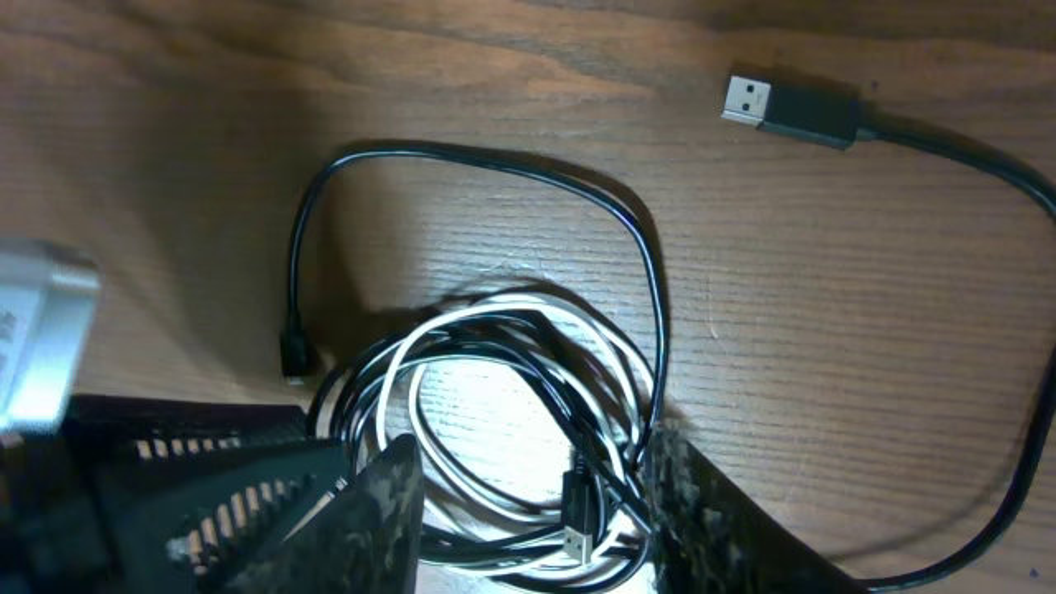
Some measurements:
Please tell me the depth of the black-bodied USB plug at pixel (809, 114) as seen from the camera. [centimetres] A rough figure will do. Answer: Approx. 16 centimetres
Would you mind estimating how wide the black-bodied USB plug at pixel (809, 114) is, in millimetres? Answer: Approx. 14 millimetres
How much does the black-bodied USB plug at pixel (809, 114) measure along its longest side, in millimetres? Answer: Approx. 40 millimetres
